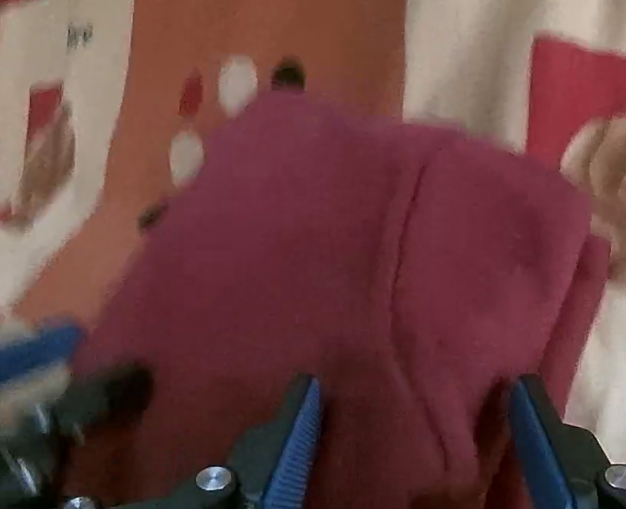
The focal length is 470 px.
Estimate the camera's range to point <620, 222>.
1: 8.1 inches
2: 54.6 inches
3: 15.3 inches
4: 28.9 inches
1: 8.1 inches
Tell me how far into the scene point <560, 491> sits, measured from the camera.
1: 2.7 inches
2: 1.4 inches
1: 2.7 inches
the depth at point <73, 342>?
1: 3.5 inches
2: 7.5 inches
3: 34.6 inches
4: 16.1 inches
2: 7.5 inches
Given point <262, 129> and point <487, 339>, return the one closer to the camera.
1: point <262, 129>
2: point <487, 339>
2: point <487, 339>
